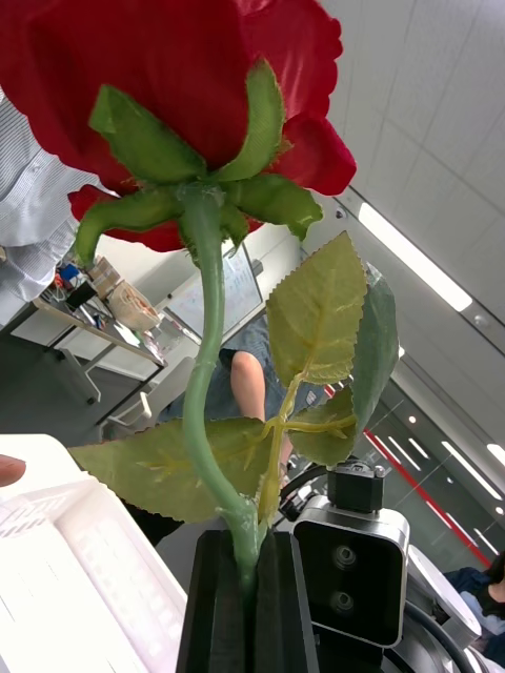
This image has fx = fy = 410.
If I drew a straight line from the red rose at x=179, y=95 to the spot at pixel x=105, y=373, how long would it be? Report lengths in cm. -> 433.1 centimeters
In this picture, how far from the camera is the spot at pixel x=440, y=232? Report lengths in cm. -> 322.3 centimeters
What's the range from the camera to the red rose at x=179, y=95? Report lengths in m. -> 0.090 meters
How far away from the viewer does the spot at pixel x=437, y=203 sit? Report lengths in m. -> 3.004 meters
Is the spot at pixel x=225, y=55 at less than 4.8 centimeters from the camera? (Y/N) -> N
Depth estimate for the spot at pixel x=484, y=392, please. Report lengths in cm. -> 448.9 centimeters
